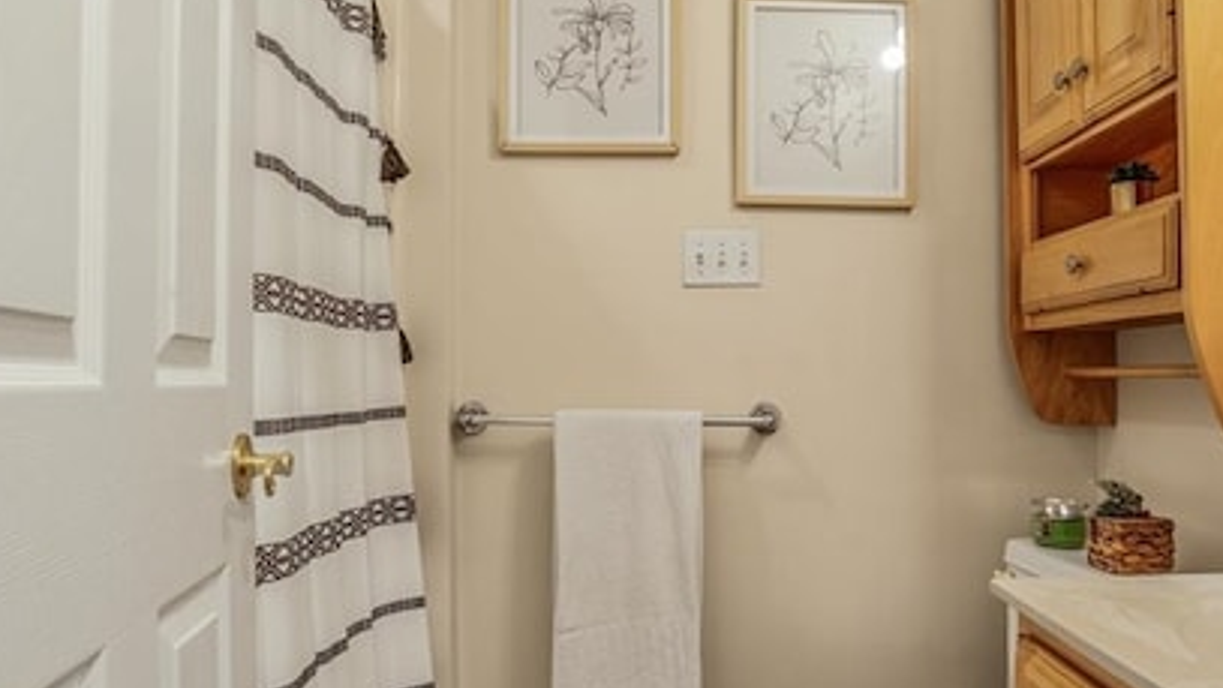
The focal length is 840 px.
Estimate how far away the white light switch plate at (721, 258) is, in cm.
174.8
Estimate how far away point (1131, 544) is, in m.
1.305
